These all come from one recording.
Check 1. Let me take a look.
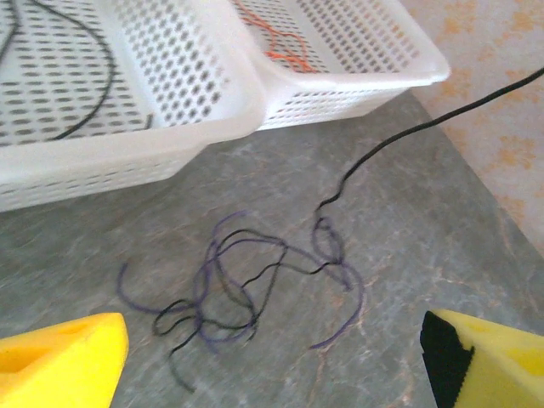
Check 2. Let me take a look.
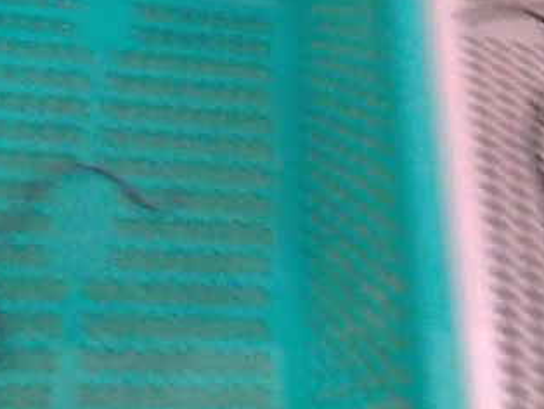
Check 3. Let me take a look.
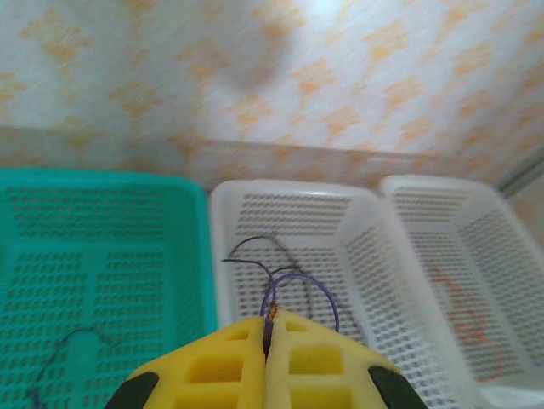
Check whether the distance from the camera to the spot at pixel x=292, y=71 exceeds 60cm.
no
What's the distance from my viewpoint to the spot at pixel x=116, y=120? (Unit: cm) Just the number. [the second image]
33.6
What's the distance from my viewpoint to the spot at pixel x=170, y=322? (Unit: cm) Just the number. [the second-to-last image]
30.3
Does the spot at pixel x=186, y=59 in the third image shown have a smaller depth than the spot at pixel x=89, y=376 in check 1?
no
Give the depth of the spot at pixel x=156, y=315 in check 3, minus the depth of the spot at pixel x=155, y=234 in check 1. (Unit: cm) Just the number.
15.9
